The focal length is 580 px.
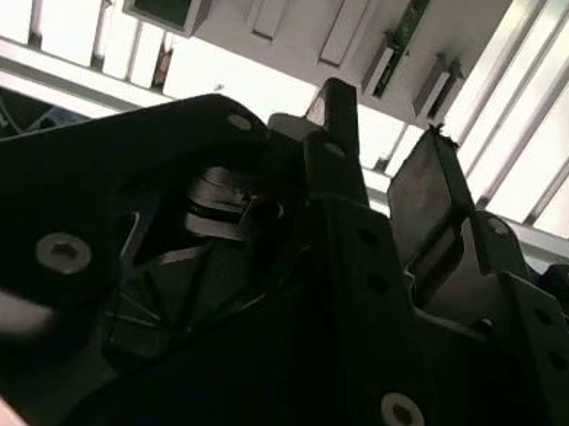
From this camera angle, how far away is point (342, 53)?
0.335 m

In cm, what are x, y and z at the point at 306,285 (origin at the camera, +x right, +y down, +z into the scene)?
(0.3, 1.1, 8.7)

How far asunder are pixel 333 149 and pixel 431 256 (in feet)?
0.109

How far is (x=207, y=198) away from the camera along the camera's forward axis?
107 mm

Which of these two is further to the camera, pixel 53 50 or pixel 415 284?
pixel 53 50

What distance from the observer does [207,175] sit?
104 millimetres

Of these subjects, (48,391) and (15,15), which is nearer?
(48,391)

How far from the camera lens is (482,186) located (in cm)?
39.9

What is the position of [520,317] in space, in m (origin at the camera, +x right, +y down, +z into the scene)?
(0.037, 0.016, 0.087)

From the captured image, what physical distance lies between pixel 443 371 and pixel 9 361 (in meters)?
0.055

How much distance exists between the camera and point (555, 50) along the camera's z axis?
334 mm

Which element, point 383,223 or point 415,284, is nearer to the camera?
point 383,223

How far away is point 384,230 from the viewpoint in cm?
9.3

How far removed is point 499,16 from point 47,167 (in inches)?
11.99

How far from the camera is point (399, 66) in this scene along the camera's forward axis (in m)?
0.317

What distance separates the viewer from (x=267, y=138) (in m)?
0.111

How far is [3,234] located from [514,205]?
388 mm

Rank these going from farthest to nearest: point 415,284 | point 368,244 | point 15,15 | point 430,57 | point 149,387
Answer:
1. point 15,15
2. point 430,57
3. point 415,284
4. point 368,244
5. point 149,387

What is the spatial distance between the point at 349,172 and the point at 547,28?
28.1 centimetres

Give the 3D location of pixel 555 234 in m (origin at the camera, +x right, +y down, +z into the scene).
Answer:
(0.203, 0.017, 0.415)

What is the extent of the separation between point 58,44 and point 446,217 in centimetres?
32.4

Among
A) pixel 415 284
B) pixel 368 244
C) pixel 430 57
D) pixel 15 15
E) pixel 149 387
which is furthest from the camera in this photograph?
pixel 15 15

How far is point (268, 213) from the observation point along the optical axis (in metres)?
0.112
